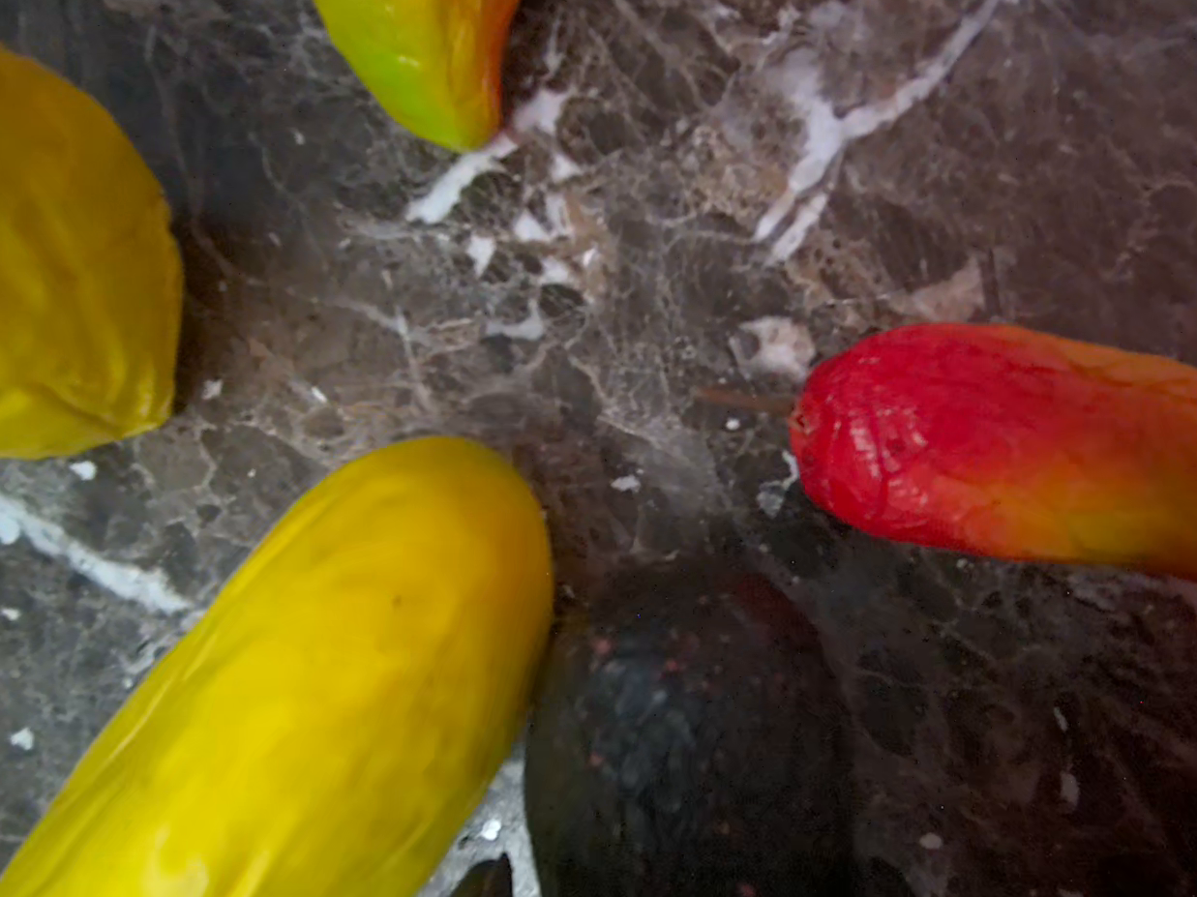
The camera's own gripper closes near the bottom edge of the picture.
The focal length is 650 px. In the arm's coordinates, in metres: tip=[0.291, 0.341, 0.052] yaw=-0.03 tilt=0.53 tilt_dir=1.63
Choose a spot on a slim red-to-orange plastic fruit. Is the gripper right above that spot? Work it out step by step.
Slim red-to-orange plastic fruit: at (981, 439)
Where the gripper would land: (668, 892)
Gap right in the image ≈ 0.049 m
Gap up in the image ≈ 0.063 m
Image right, in the arm's axes = (cos(yaw), sin(yaw)) = (cos(-0.03), sin(-0.03)) = (1.000, -0.030)
Image up, in the arm's axes = (-sin(yaw), cos(yaw)) = (0.030, 1.000)
Move = gap right * image right + gap up * image up = 0.049 * (1.000, -0.030) + 0.063 * (0.030, 1.000) = (0.051, 0.062) m
New position = tip + move = (0.291, 0.341) + (0.051, 0.062) = (0.342, 0.403) m
Distance to move = sqrt(0.051^2 + 0.062^2) = 0.080 m
Lined up (within 0.02 m)? 0.080 >= 0.02, so no
